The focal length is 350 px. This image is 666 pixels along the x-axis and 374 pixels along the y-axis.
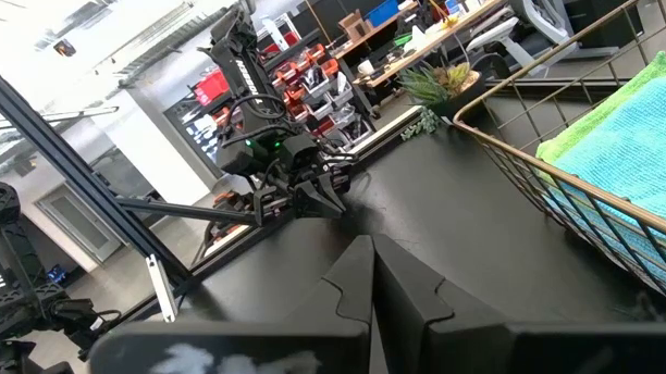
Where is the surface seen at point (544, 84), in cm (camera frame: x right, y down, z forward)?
(30.8, -15.0, 50.5)

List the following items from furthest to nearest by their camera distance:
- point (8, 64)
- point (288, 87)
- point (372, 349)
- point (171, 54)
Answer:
point (171, 54), point (8, 64), point (288, 87), point (372, 349)

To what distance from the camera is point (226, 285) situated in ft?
2.070

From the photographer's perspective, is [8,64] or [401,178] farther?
[8,64]

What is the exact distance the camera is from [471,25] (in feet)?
6.581

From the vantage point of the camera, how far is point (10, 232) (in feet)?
2.238

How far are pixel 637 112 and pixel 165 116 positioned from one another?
224.88 inches

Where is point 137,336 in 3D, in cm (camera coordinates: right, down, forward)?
(-1.9, 1.5, 3.5)

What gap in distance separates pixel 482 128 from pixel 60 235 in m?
6.307

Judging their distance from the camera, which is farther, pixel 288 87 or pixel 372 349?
pixel 288 87

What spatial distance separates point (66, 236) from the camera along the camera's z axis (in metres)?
5.187

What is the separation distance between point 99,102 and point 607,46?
5.705 m

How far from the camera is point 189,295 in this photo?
2.288 ft

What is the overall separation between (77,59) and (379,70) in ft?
13.431

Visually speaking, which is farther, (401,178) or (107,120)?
(107,120)

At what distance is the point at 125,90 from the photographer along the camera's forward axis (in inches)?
195.28

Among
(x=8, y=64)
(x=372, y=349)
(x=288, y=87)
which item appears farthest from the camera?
(x=8, y=64)

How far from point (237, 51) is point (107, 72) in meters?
5.016

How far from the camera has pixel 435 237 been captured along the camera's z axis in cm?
39.4

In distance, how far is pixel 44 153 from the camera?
59.5cm

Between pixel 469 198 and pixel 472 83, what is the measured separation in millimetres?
234

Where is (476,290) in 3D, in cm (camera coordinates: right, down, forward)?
(12.3, 8.9, 29.8)

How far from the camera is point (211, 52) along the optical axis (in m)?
0.656
